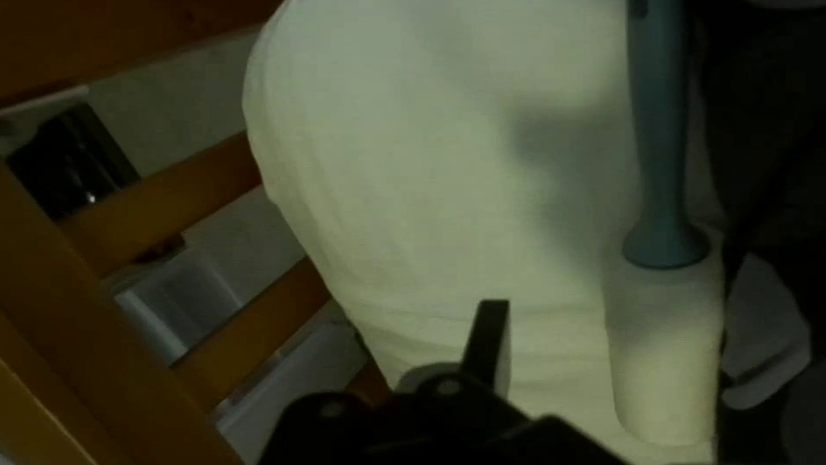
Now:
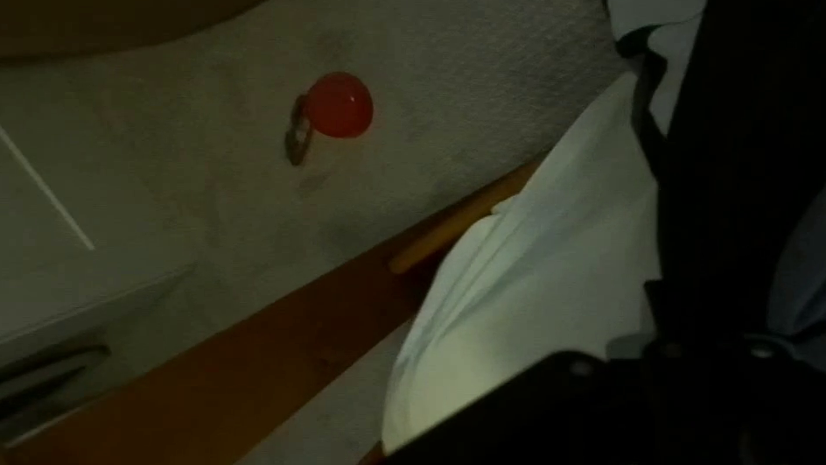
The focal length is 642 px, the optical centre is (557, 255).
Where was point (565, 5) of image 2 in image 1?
out of view
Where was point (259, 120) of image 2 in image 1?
out of view
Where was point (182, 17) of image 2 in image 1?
out of view
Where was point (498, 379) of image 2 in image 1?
[362, 44]
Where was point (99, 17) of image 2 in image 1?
out of view
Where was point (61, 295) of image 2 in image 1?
out of view
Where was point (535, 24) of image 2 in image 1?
out of view
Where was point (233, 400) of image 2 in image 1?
[59, 17]
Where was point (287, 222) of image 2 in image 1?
out of view
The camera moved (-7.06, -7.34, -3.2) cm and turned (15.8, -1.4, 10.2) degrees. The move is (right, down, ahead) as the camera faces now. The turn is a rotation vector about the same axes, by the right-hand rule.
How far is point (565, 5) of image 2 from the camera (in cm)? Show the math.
Same point in image 1: out of view, so can't triangulate
Estimated depth: about 102.0 cm
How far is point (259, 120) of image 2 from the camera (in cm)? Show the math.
Same point in image 1: out of view, so can't triangulate
Estimated depth: about 123.6 cm
